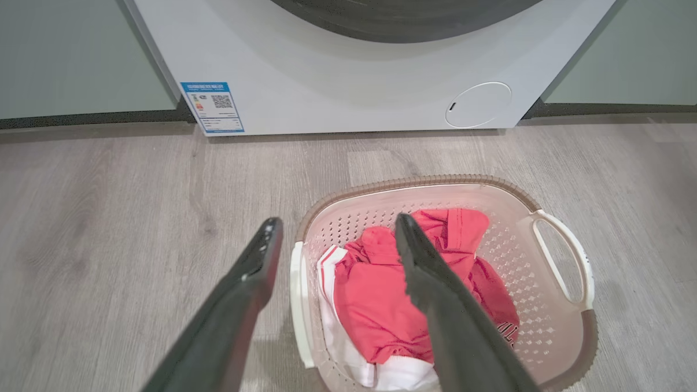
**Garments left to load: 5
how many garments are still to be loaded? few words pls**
5 garments

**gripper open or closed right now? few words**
It's open

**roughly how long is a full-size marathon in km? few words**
About 42.2 km

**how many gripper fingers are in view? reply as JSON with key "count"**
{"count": 2}

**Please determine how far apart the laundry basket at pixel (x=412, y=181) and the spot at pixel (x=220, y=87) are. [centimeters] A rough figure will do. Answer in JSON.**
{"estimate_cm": 32}

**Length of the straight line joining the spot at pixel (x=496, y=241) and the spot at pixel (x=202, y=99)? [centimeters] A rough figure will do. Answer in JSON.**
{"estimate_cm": 49}

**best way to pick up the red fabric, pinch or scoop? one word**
Pinch

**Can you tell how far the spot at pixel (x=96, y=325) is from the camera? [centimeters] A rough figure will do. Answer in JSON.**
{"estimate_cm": 38}

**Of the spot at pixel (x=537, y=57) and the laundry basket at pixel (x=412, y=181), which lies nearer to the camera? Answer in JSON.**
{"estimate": "laundry basket at pixel (x=412, y=181)"}

